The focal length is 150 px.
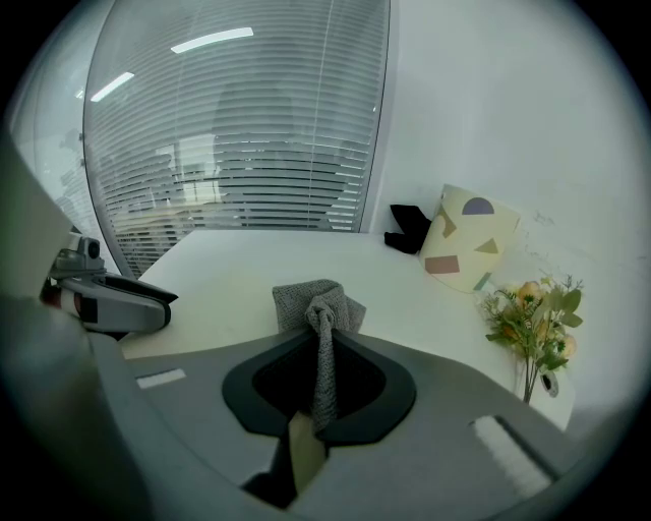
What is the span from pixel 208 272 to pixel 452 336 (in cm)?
41.5

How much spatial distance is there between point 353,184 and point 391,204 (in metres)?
0.12

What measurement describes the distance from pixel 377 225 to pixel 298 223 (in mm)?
237

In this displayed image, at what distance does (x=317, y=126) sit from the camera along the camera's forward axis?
321 mm

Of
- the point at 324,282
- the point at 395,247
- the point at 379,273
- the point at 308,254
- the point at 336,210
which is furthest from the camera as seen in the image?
the point at 336,210

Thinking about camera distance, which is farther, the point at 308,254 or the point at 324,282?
the point at 308,254

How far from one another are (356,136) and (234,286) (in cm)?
44.3

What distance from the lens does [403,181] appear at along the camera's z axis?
14.72 inches

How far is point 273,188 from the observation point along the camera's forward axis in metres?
0.40

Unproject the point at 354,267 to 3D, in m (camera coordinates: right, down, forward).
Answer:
(0.061, 0.024, 0.300)

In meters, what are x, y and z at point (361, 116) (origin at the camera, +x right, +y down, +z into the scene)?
(0.098, -0.357, 0.311)

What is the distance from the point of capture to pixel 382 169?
14.11 inches

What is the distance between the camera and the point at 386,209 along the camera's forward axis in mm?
411

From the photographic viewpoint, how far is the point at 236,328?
16.7cm

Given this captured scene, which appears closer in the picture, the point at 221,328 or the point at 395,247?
the point at 221,328

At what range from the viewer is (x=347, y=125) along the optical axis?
324 mm

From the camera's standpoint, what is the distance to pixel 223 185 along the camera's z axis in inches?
14.41

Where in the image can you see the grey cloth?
(312,299)
